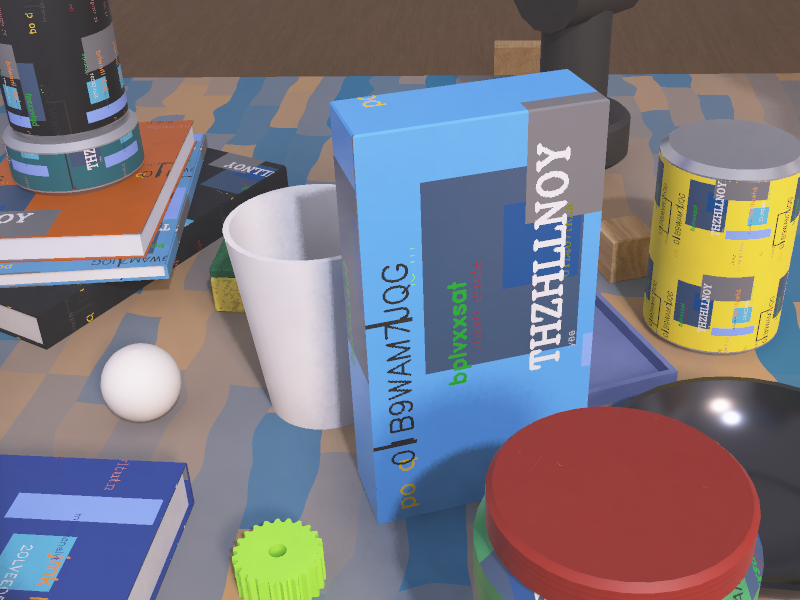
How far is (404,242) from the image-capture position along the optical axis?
381 millimetres

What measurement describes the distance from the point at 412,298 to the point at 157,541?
0.494 feet

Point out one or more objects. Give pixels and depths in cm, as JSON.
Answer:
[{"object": "can", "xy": [722, 235], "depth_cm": 51.0}]

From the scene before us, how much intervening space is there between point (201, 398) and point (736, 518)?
323mm

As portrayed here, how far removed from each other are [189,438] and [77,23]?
0.26 metres

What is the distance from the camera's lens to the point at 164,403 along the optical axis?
0.51 meters

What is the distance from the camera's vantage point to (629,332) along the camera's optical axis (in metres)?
0.56

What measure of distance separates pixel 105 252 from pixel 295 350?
185 mm

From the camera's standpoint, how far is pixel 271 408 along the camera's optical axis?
1.726 ft

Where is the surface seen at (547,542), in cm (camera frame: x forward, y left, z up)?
(27.6, -4.0, -6.6)

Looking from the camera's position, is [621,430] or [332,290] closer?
[621,430]

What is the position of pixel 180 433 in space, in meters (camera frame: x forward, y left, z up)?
(0.511, 0.111, -0.067)

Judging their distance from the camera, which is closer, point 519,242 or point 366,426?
point 519,242

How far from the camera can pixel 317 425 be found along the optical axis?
0.51 m

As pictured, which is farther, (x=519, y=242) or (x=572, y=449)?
(x=519, y=242)

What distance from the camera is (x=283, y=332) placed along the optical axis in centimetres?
47.3

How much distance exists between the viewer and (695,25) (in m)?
3.97

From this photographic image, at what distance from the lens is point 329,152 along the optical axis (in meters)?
0.81
